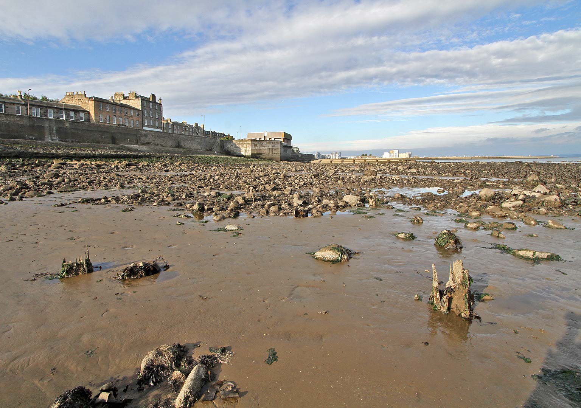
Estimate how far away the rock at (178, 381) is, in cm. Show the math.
Opposite edges: (185, 374), (174, 390)
Actual size ≈ 15.3 cm
Size in pixels = sqrt((185 - 174)^2 + (390 - 374)^2) = 19 px
Focal length ≈ 320 px
Distance from the camera = focal length * actual size / size in pixels = 320 * 15.3 / 19 = 257.7 cm
